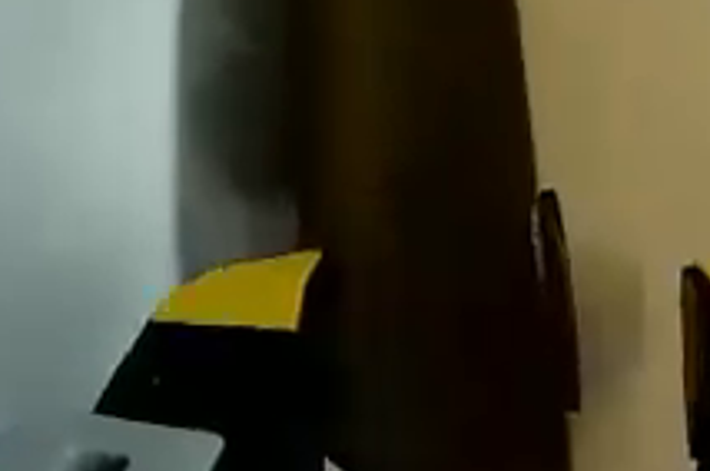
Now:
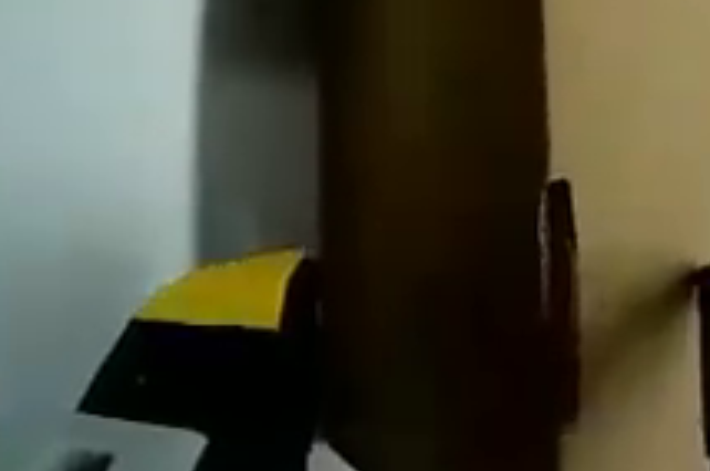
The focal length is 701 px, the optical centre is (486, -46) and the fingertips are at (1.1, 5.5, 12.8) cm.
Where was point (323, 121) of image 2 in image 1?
[301, 153]
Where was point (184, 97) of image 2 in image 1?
[165, 136]
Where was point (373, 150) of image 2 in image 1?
[357, 172]
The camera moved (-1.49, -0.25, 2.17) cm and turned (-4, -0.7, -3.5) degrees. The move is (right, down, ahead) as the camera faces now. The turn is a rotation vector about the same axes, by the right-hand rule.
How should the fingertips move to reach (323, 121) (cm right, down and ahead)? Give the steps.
In image 1: (301, 153)
Lens distortion: too large to triangulate
Estimated depth: about 17.7 cm
Right of the camera: about -4.3 cm
Down from the camera: about 4.4 cm
From the fingertips = (right, down, depth) - fingertips = (-4.3, 4.4, 17.7) - (1.1, 5.5, 12.8) = (-5.4, -1.1, 4.9) cm
Between the fingers? no
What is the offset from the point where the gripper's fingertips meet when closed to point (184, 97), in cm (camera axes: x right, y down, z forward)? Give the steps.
In image 1: (165, 136)
Lens distortion: too large to triangulate
Estimated depth: about 16.0 cm
Right of the camera: about -7.5 cm
Down from the camera: about 3.6 cm
From the fingertips = (right, down, depth) - fingertips = (-7.5, 3.6, 16.0) - (1.1, 5.5, 12.8) = (-8.6, -1.9, 3.2) cm
Between the fingers? no
